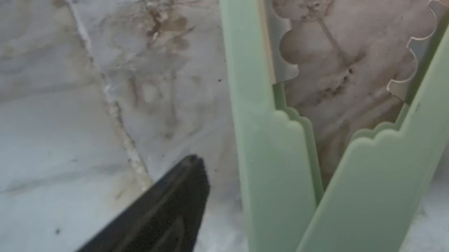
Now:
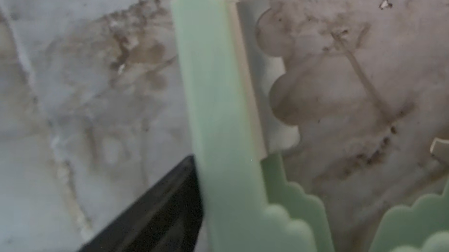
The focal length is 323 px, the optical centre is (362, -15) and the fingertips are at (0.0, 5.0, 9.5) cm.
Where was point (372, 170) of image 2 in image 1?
[336, 99]
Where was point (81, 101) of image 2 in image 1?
[126, 59]
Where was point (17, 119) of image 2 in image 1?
[78, 74]
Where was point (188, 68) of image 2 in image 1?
[227, 24]
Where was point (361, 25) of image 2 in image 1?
[328, 0]
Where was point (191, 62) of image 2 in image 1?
[229, 21]
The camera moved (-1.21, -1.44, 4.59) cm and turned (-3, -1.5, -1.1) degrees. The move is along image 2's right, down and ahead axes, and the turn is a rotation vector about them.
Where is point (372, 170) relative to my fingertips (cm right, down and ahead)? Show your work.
Same point in image 1: (336, 99)
Lens distortion: small
With the camera's turn undone = (336, 99) rotated by (3, 1.5, 1.1) degrees = (343, 80)
Parallax in y = 80 - 170 = -90 px
Pixels from centre = 80 - (-15) = 95 px
Depth = (focal length × move down - pixels from centre × move ahead) / parallax = (323 × (-1.44) - 95 × 4.59) / (-90) = (-465.12 - 436.05) / (-90) = -901.17 / (-90) = 10.0 cm
Right of the camera ≈ 0.3 cm
Down from the camera ≈ 5.3 cm
From the fingertips = (right, down, depth) - fingertips = (0.3, 5.3, 10.0) - (0.0, 5.0, 9.5) = (0.3, 0.3, 0.5) cm
Would the fingertips close on that exact spot? yes
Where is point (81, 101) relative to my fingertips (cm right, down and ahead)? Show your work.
Same point in image 1: (126, 59)
Lens distortion: small
With the camera's turn undone = (126, 59) rotated by (3, 1.5, 1.1) degrees = (140, 36)
Parallax in y = 36 - 101 = -65 px
Pixels from centre = 36 - (-15) = 51 px
Depth = (focal length × move down - pixels from centre × move ahead) / parallax = (323 × (-1.44) - 51 × 4.59) / (-65) = (-465.12 - 234.09) / (-65) = -699.21 / (-65) = 10.8 cm
Right of the camera ≈ -9.4 cm
Down from the camera ≈ 3.6 cm
From the fingertips = (right, down, depth) - fingertips = (-9.4, 3.6, 10.8) - (0.0, 5.0, 9.5) = (-9.4, -1.4, 1.3) cm
Would the fingertips close on that exact spot? no
